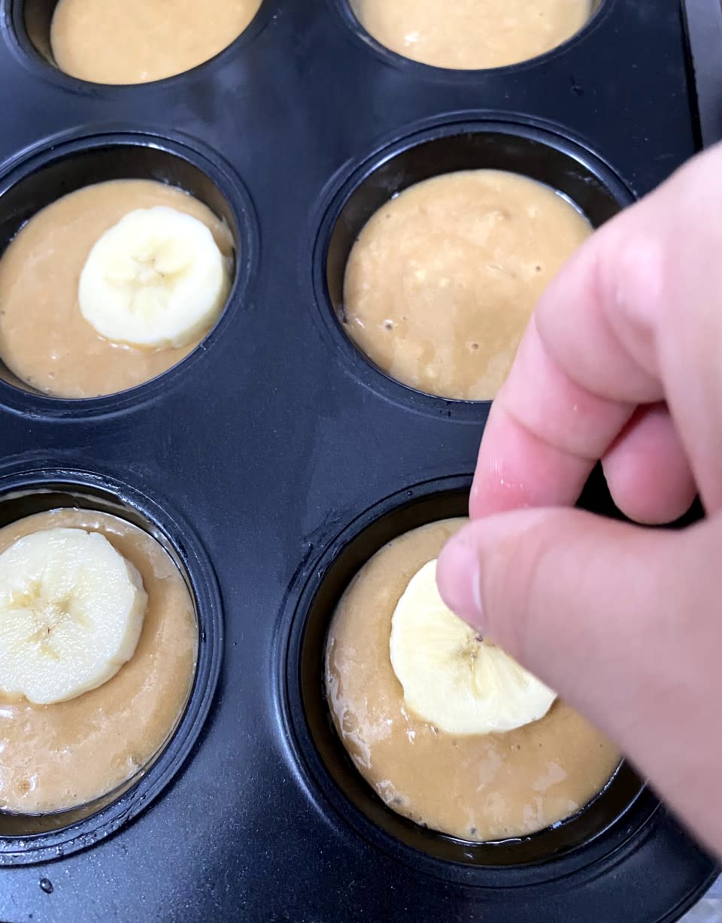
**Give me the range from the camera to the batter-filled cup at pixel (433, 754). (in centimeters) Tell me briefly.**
Looks like 21.0 centimeters.

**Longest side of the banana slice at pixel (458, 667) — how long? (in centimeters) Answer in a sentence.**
I make the banana slice at pixel (458, 667) about 3.1 centimeters.

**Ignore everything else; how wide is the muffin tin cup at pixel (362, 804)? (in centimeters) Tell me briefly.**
7.9 centimeters or so.

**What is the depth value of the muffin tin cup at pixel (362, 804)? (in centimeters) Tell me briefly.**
20.3 centimeters.

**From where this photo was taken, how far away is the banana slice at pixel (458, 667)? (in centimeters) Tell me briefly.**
About 21.0 centimeters from the camera.

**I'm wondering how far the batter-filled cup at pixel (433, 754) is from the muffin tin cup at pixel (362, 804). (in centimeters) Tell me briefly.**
approx 1.6 centimeters

